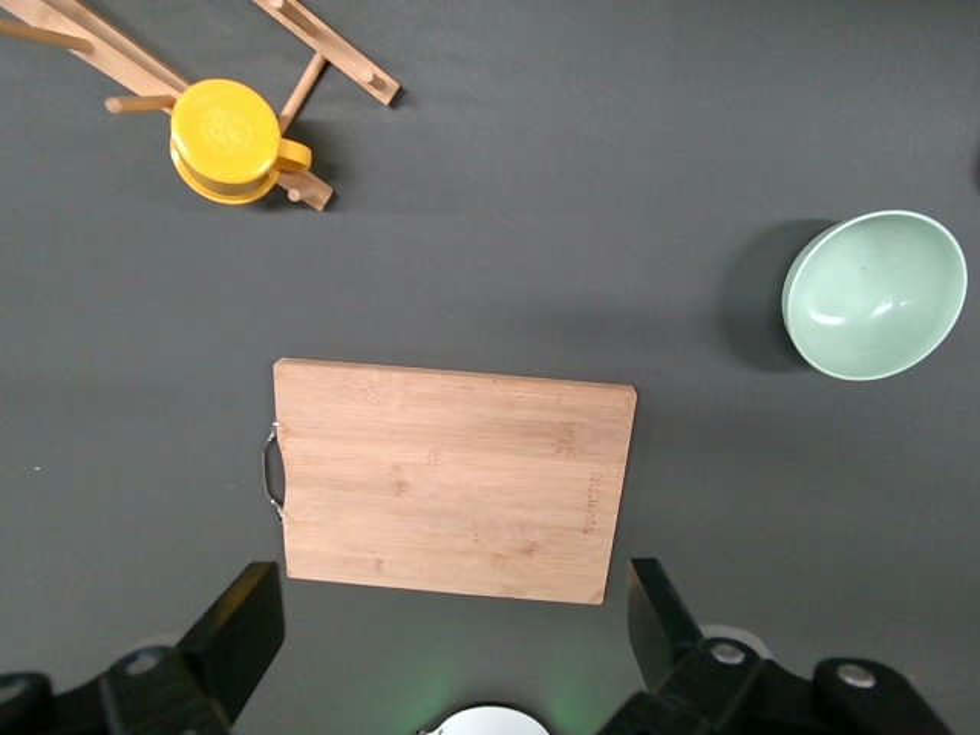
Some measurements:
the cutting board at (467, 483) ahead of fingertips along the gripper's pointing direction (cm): 40
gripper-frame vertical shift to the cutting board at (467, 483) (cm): down: 8
